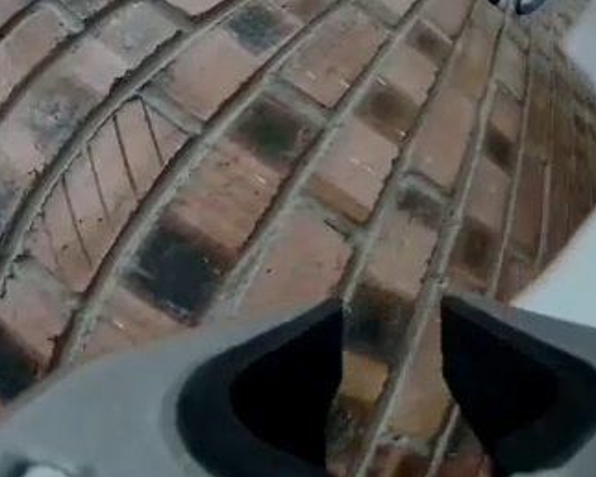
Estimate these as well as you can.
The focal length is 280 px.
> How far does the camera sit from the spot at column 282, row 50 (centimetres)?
18.0 cm
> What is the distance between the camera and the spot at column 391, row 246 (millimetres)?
189 mm
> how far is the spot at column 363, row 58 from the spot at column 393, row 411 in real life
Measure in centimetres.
27.2 cm
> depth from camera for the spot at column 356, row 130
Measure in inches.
7.4 in
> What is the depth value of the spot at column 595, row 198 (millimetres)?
274 mm
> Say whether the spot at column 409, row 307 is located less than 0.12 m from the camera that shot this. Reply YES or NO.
NO
